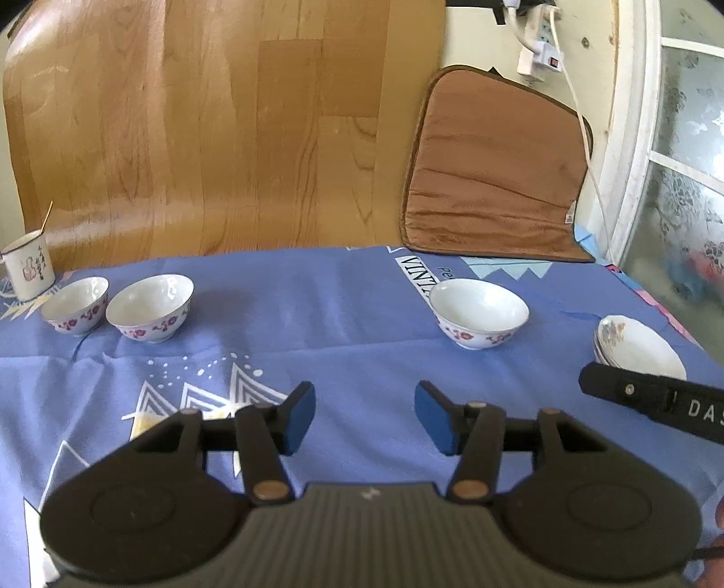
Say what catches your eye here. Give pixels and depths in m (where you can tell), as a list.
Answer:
- wooden board [217,136]: 0.409 m
- brown cushion [493,181]: 0.514 m
- enamel mug [27,265]

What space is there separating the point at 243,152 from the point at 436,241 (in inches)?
12.71

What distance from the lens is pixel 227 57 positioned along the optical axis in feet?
1.124

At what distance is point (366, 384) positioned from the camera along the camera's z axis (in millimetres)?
251

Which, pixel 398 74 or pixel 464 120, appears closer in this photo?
pixel 398 74

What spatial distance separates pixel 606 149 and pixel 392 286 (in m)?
0.598

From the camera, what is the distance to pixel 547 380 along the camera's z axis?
26.0cm

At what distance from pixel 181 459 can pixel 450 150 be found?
1.733 ft

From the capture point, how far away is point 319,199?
0.497 metres

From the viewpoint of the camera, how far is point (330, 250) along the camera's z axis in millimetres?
458

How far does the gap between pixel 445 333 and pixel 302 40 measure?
428mm

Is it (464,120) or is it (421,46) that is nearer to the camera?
(421,46)

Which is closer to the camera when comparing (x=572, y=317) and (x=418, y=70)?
(x=572, y=317)

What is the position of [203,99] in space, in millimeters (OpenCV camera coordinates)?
(-234, -299, 371)

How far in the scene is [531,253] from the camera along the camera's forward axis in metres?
0.492

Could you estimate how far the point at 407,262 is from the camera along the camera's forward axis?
445 millimetres

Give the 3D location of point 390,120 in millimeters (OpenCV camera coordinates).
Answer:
(33, -282, 449)

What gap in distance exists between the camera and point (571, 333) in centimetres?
31.6
